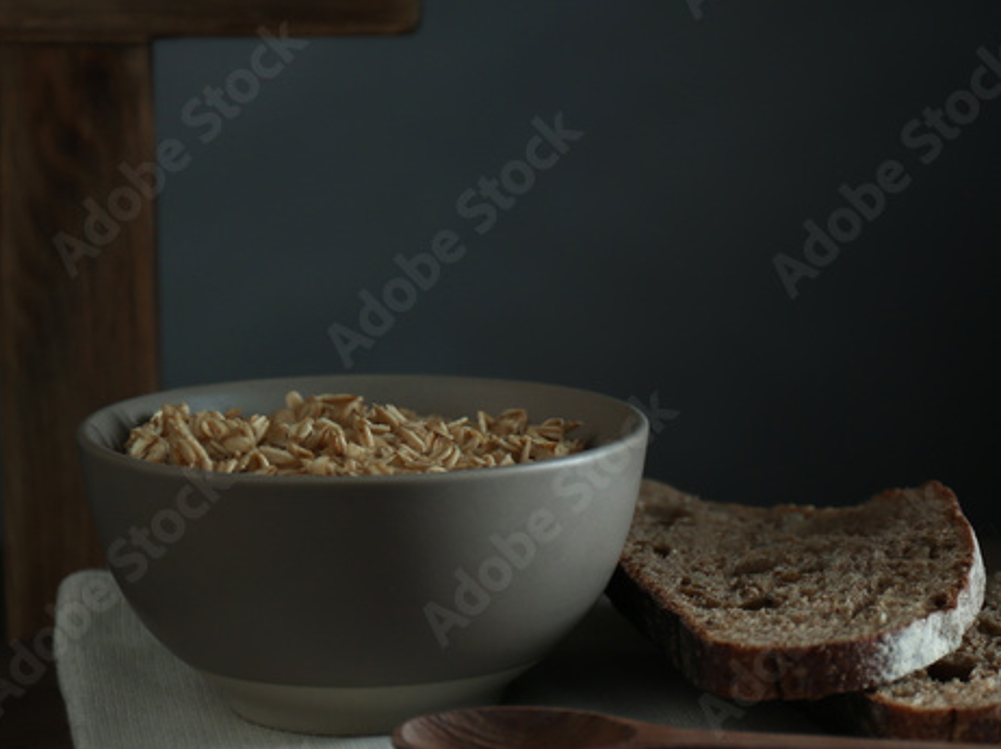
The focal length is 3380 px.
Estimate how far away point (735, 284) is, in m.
1.188
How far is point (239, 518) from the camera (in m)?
0.759
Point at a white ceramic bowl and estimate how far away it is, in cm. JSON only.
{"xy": [365, 553], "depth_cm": 76.1}
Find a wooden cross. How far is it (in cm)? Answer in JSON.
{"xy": [61, 14], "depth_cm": 91.8}
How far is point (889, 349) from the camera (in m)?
1.192
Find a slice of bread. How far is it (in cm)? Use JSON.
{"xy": [800, 589], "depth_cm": 84.1}
